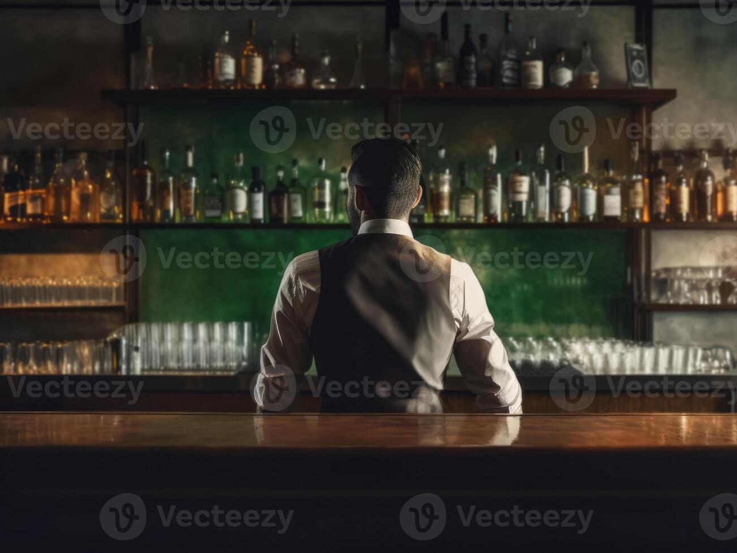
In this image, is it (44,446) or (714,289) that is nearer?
(44,446)

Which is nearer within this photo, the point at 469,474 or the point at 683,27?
the point at 469,474

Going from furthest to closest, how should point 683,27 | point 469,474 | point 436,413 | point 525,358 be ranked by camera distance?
1. point 683,27
2. point 525,358
3. point 436,413
4. point 469,474

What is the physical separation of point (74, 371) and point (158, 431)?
6.57 feet

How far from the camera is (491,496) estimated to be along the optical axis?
856mm

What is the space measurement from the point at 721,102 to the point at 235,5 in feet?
7.78

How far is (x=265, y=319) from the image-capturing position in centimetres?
321

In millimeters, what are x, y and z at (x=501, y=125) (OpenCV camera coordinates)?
(632, -719, 3147)

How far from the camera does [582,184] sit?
9.65 feet

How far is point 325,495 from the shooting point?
867 millimetres

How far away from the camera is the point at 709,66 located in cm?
313

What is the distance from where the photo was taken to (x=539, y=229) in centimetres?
315

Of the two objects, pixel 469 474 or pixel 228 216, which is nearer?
pixel 469 474

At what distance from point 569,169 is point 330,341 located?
2091mm

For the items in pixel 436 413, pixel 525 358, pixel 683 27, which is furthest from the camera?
pixel 683 27

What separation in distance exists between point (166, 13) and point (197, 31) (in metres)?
0.17

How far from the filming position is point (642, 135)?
9.66ft

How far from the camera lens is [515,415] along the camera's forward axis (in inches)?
42.1

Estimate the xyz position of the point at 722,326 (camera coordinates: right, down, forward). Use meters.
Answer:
(1.70, 0.24, 3.14)

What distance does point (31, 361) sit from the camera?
107 inches

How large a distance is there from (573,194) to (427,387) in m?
1.91

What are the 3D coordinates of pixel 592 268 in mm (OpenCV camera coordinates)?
(1076, -36, 3149)

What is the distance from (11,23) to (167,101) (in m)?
0.99
